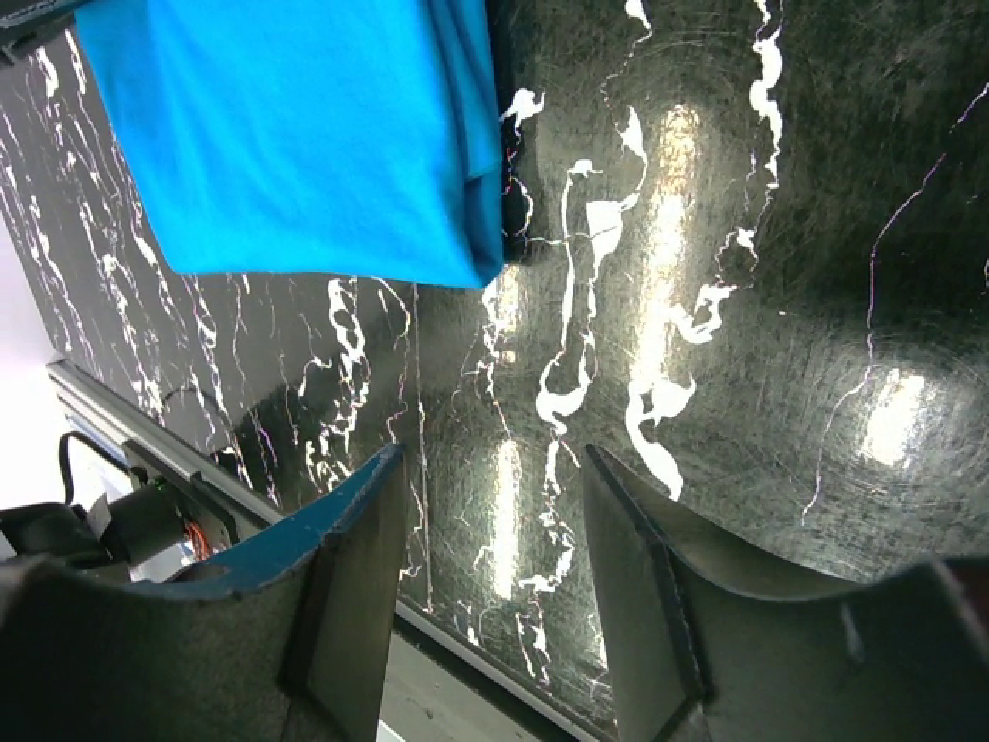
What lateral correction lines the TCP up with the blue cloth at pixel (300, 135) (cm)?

Left: 7.7 cm

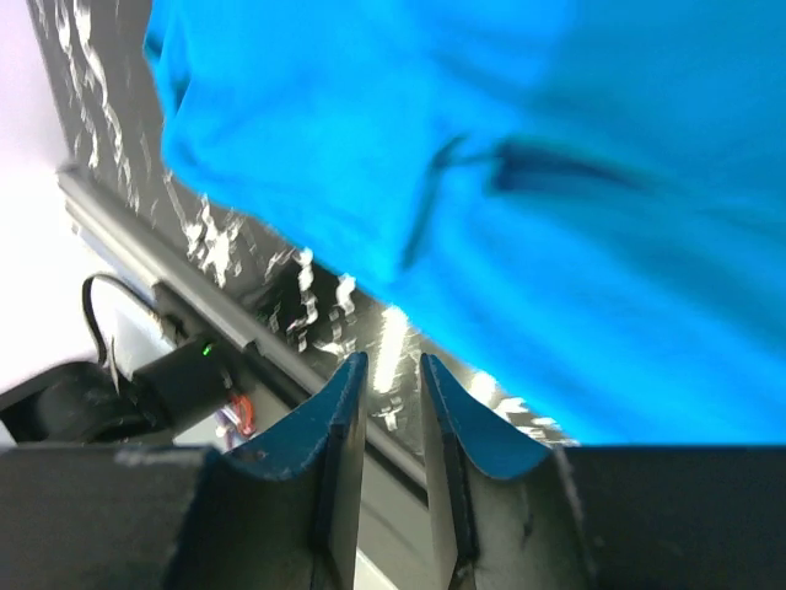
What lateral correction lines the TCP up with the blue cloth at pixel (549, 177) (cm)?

Right: 5.2 cm

